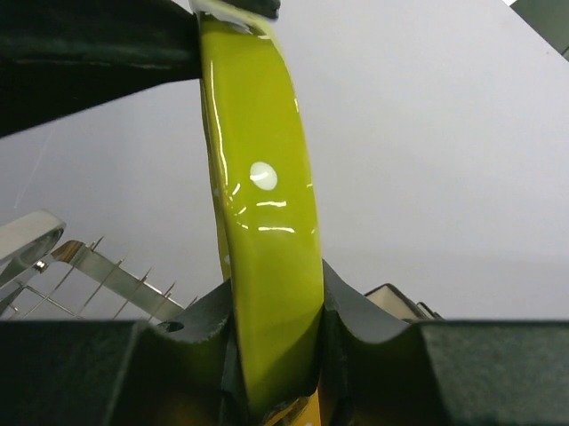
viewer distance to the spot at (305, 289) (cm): 8.9
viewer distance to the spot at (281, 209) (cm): 8.5
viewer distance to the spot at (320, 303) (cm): 9.0
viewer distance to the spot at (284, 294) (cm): 8.7
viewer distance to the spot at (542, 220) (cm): 51.2
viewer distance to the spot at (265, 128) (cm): 8.6
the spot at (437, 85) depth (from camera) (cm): 48.9
